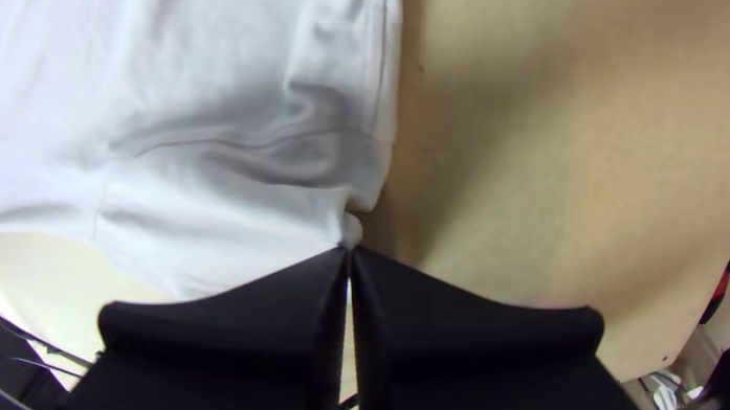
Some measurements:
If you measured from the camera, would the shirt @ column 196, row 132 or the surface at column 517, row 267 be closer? shirt @ column 196, row 132
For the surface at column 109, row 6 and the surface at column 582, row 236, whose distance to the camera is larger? surface at column 582, row 236
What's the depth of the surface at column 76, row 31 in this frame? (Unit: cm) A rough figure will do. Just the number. 14
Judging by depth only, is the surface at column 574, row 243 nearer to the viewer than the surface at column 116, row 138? Nope.
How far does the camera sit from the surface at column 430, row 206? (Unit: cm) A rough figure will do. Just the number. 18
